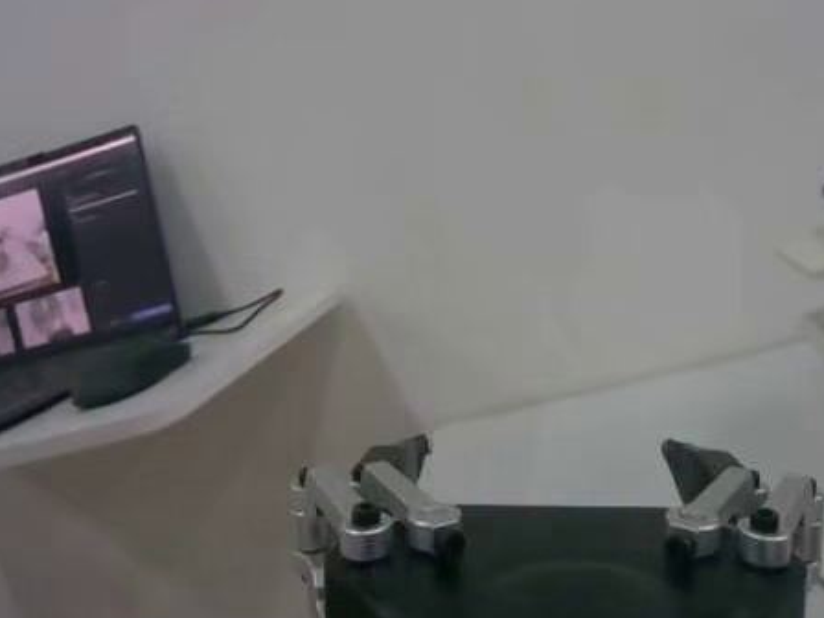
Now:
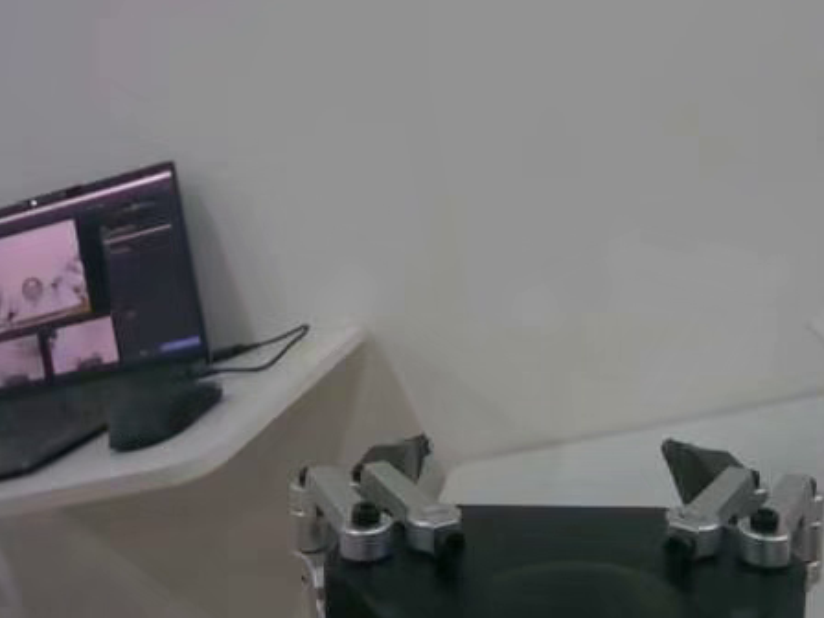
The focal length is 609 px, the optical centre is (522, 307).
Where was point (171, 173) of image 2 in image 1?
[135, 138]
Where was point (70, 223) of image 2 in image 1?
[34, 192]
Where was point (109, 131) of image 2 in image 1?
[70, 96]
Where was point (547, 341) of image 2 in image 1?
[525, 297]
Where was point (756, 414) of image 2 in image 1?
[737, 364]
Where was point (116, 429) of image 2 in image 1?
[80, 386]
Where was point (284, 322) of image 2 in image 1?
[257, 288]
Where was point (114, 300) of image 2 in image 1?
[83, 270]
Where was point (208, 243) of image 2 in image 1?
[178, 210]
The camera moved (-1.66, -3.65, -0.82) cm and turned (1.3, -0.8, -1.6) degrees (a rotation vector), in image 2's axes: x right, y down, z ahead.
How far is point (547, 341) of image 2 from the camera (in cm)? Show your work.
Same point in image 1: (525, 297)
Lens distortion: small
Corrected for the turn = (525, 297) rotated by (-1.3, 0.8, 1.6) degrees = (534, 311)
Parallax in y = 311 - 341 = -30 px
Pixels from centre = 311 - 307 = 4 px
Depth = (focal length * move down - pixels from centre * move ahead) / parallax = (609 * (-3.65) - 4 * (-0.82)) / (-30) = (-2222.85 - (-3.28)) / (-30) = -2219.57 / (-30) = 74.0 cm
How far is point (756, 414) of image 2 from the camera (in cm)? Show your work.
Same point in image 1: (737, 364)
Lens distortion: small
Corrected for the turn = (737, 364) rotated by (-1.3, 0.8, 1.6) degrees = (745, 384)
Parallax in y = 384 - 414 = -30 px
Pixels from centre = 384 - 307 = 77 px
Depth = (focal length * move down - pixels from centre * move ahead) / parallax = (609 * (-3.65) - 77 * (-0.82)) / (-30) = (-2222.85 - (-63.14)) / (-30) = -2159.71 / (-30) = 72.0 cm
